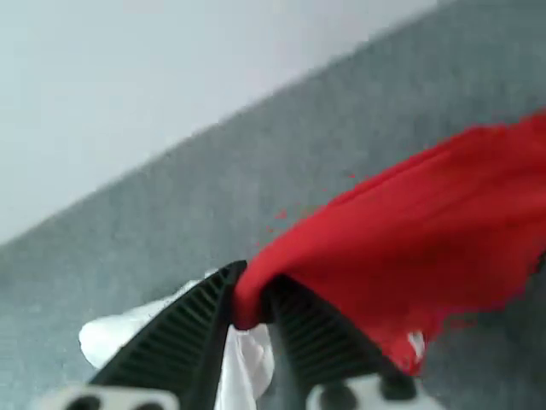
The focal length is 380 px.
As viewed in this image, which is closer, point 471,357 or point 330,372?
point 330,372

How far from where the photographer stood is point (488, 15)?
413 mm

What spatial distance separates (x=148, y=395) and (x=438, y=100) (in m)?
0.402

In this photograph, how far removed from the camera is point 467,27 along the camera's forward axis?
417 millimetres

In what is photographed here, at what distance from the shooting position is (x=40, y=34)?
0.365 metres

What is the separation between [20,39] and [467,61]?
441 millimetres

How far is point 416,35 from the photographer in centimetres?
43.7

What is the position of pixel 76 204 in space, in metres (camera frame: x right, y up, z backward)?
(-0.279, 0.002, -0.552)

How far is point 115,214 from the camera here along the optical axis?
51.3cm

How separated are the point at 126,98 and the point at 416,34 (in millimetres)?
338

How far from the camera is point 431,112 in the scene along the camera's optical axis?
1.289 ft

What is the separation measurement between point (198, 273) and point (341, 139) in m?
0.215

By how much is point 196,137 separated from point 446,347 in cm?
37.2

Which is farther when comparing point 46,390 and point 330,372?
point 46,390

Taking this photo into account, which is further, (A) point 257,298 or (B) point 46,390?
(B) point 46,390

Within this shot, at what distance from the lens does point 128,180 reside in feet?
1.735

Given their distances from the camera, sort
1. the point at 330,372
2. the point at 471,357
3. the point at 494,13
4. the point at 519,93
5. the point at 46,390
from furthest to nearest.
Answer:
1. the point at 46,390
2. the point at 494,13
3. the point at 519,93
4. the point at 471,357
5. the point at 330,372

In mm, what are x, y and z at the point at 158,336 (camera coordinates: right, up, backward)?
(-28, -32, -94)

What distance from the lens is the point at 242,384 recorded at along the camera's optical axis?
0.994ft

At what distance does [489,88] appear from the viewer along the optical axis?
0.379 meters

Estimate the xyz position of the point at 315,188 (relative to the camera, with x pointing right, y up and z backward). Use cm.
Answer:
(4.6, 1.9, -40.9)

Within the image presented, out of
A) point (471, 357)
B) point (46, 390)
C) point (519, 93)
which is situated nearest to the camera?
point (471, 357)

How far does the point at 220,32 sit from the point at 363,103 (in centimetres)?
17.2
